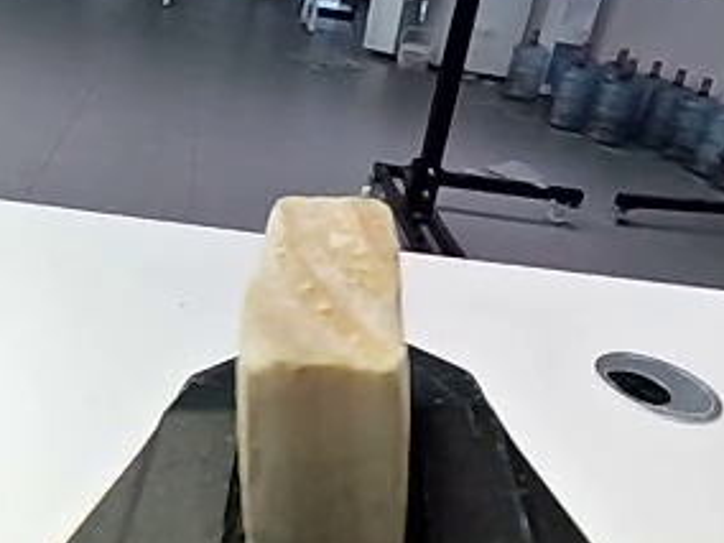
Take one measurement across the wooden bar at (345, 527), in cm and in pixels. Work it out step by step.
True size: about 1.3 cm
Endpoints: (243, 527), (404, 527)
Size in pixels = 404 - 243 = 161 px
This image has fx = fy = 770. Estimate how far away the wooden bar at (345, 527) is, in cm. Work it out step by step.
Depth = focal length * true size / size in pixels = 770 * 1.3 / 161 = 6.2 cm
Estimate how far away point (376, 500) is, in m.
0.062
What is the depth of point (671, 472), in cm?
31.0
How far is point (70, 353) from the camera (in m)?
0.306
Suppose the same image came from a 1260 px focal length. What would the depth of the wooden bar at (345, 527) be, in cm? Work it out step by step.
Depth = focal length * true size / size in pixels = 1260 * 1.3 / 161 = 10.2 cm
